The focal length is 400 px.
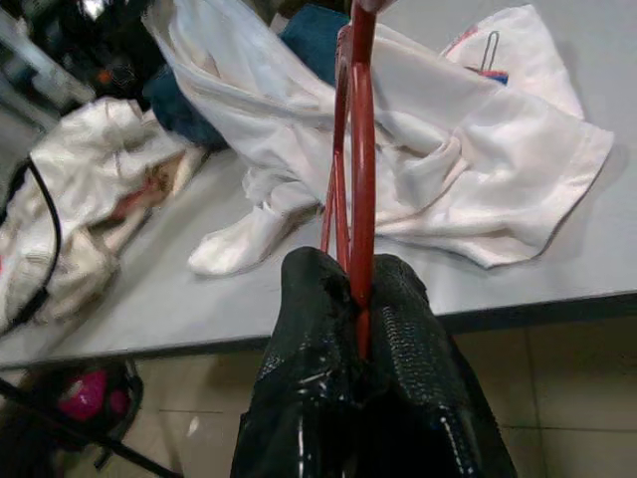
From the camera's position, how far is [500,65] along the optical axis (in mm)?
286

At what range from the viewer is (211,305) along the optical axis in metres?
0.311

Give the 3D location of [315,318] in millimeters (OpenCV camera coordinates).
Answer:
(-1, 14, 64)

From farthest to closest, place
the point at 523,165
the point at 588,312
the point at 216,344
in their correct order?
the point at 216,344 → the point at 523,165 → the point at 588,312

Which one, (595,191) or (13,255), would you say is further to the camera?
(13,255)

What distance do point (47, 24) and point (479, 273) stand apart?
319 mm

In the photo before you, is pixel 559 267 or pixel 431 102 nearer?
pixel 559 267

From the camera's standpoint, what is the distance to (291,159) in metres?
0.299

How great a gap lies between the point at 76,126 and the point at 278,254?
1.459 feet

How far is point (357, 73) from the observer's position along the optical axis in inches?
3.26

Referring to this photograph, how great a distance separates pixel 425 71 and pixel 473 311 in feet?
0.434

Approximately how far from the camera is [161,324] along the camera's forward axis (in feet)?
1.083

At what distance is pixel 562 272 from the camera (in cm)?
17.9

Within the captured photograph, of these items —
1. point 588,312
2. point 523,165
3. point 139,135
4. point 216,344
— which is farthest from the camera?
point 139,135

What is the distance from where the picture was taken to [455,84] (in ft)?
0.732

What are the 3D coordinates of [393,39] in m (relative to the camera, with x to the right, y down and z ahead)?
(0.043, -0.110, 0.225)

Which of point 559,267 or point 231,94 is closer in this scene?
point 559,267

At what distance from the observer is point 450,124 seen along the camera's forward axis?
23.6cm

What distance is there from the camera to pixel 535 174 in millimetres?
214

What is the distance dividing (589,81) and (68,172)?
600mm

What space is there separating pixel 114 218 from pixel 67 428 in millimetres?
543

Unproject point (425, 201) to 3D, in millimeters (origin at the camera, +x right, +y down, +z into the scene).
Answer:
(63, -19, 235)

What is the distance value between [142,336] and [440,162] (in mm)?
272
